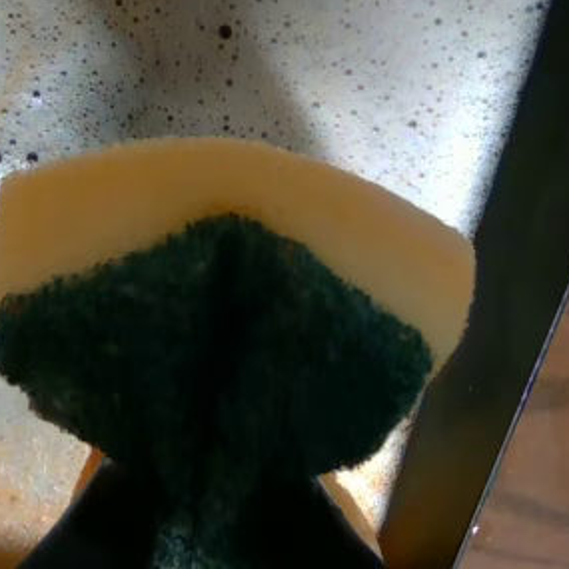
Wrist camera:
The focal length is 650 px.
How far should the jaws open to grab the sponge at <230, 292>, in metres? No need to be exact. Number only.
0.04

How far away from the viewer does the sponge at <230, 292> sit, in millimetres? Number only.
69

